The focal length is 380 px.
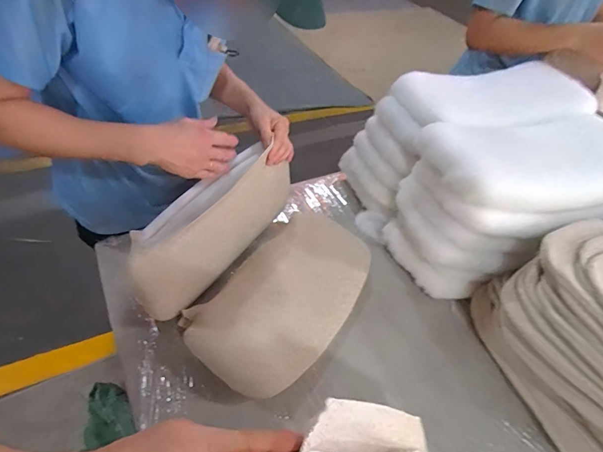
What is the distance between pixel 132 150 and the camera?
56.6 cm

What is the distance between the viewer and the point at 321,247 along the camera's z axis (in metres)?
0.86

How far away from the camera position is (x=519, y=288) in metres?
0.69

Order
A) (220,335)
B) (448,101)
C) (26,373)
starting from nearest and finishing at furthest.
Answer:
(220,335), (448,101), (26,373)

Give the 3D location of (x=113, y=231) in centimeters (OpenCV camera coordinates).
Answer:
(-44.8, 1.4, 85.8)

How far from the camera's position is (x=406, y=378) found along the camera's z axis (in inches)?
29.95

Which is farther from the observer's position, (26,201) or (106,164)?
(26,201)

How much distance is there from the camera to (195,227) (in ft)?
2.07

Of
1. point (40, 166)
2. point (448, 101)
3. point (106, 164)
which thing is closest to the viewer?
point (106, 164)

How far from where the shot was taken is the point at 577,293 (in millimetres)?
618

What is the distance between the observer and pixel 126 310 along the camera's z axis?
2.481 ft

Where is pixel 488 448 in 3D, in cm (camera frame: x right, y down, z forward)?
(32.9, 39.6, 70.9)

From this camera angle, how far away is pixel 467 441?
27.90 inches

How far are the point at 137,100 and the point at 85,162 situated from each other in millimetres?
211

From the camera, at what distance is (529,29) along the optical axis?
3.442 ft

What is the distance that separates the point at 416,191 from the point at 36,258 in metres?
2.02

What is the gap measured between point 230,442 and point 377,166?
0.77 meters

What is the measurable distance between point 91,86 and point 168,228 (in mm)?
261

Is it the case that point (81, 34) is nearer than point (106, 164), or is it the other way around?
point (81, 34)

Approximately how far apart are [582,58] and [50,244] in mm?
2316

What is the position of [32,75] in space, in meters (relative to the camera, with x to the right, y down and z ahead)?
(-0.383, -0.214, 0.503)

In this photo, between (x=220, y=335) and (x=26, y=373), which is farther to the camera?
(x=26, y=373)

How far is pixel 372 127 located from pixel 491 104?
26.0 cm
